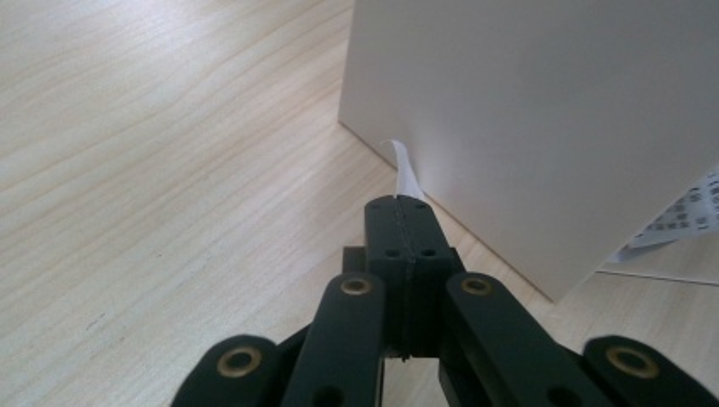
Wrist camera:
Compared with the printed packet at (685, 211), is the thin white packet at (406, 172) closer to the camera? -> no
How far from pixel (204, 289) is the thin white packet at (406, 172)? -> about 9.2 cm
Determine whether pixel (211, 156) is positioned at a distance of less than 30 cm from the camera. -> yes
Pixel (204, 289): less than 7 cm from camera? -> no
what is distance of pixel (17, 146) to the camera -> about 14.4 cm
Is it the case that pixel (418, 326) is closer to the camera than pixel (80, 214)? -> yes
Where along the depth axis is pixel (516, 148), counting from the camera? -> about 11.6 cm
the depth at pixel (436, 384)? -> about 13.2 cm
